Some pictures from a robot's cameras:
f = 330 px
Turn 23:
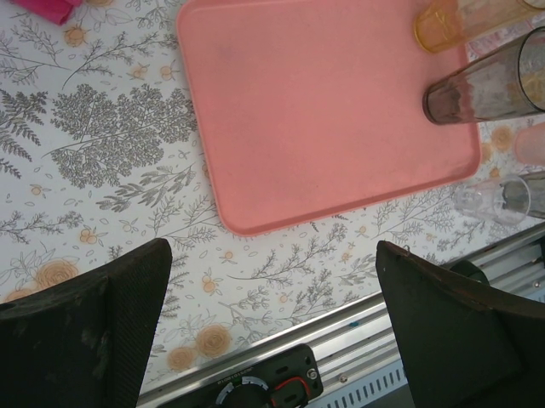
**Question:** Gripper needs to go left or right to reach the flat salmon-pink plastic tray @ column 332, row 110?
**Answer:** Right.

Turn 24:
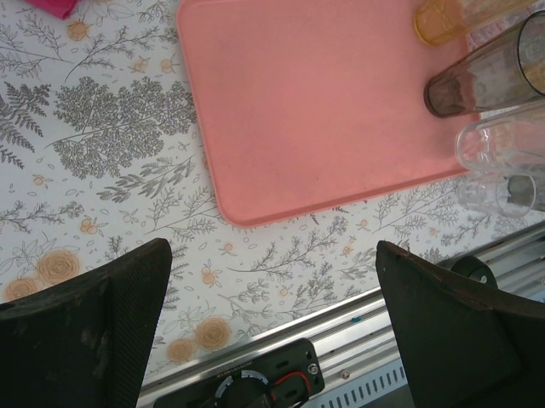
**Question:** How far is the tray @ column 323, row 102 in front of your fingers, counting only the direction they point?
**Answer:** Roughly 28.1 centimeters.

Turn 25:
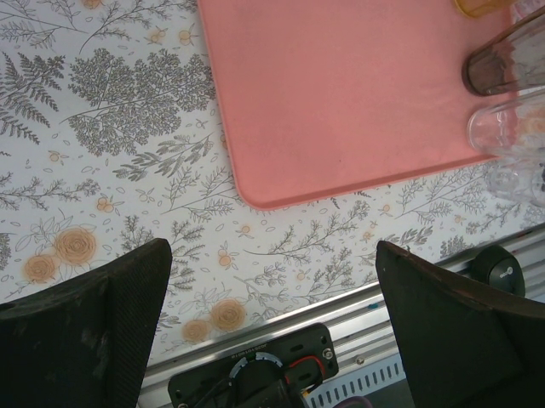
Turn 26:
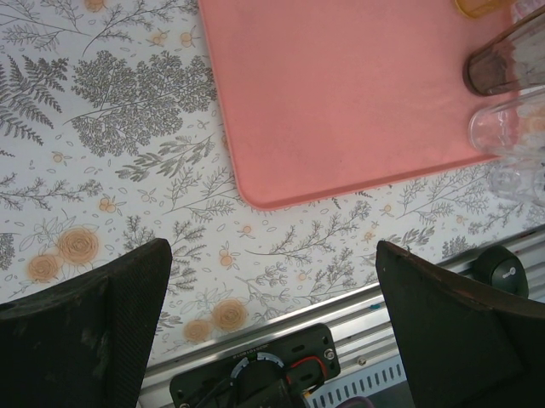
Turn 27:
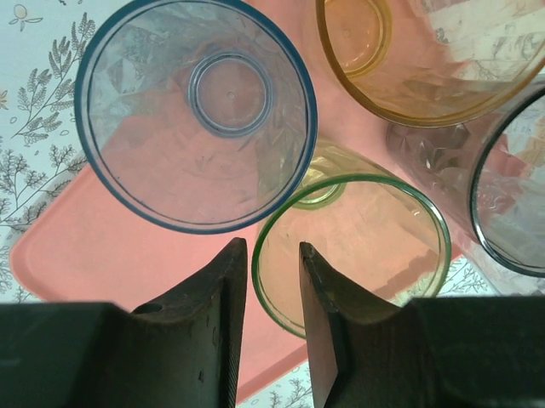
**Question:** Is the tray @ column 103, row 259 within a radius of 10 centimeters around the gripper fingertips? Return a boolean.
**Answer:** False

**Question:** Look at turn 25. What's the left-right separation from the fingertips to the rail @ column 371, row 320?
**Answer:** Right 12.9 centimeters.

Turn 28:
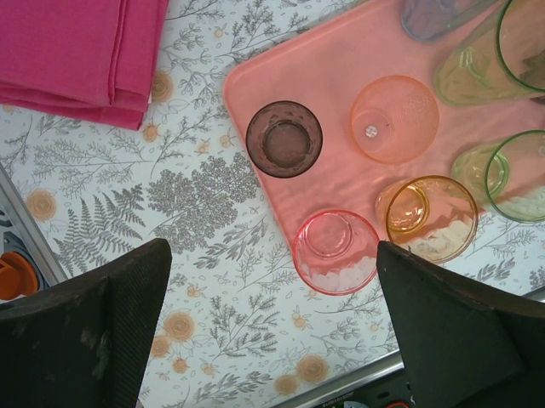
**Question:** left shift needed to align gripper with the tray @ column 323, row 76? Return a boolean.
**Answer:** False

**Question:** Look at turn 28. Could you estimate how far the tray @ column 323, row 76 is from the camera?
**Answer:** Roughly 38.4 centimeters.

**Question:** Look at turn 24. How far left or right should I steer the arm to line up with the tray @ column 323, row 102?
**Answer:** Right 6.3 centimeters.

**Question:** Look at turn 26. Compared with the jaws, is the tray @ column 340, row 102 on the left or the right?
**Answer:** Right.

